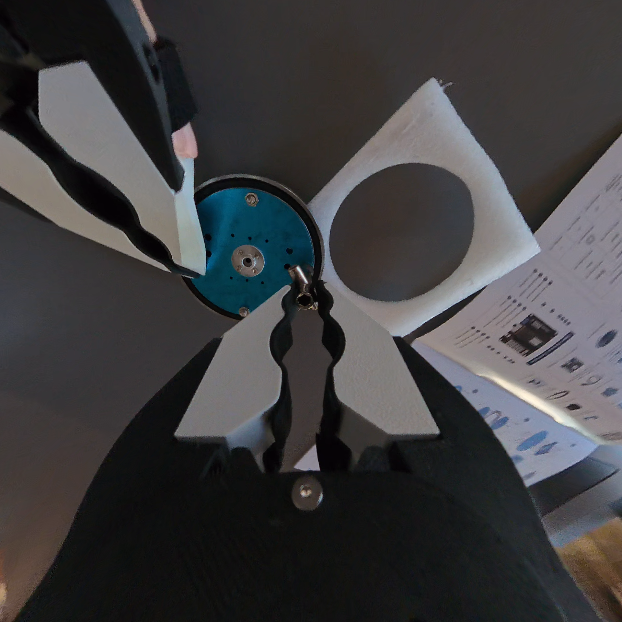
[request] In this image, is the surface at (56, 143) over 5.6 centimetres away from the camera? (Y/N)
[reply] Y
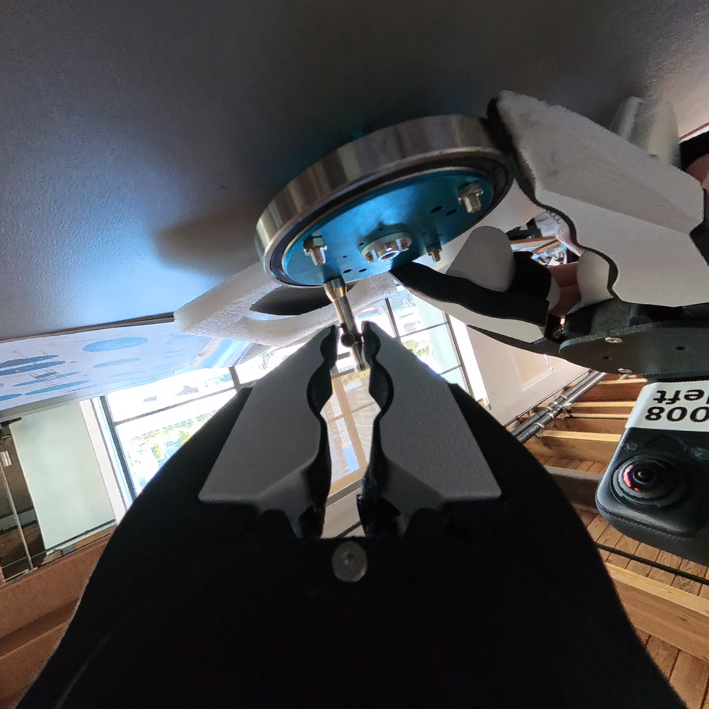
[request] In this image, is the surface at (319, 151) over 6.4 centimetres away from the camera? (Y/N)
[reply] Y
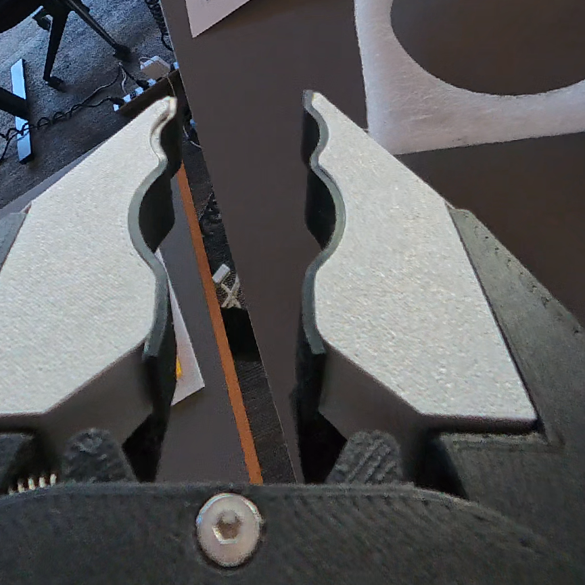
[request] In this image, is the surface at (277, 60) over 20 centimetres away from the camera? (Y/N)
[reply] Y
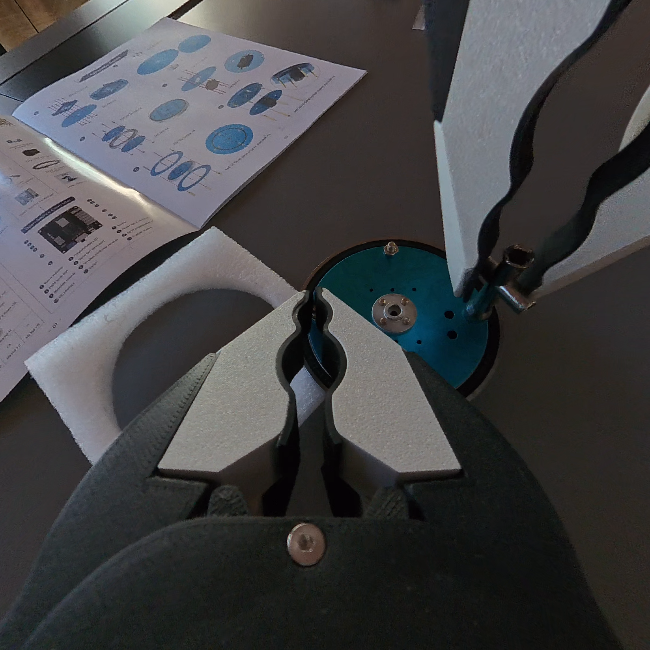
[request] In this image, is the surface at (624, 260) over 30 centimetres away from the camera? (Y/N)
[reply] N
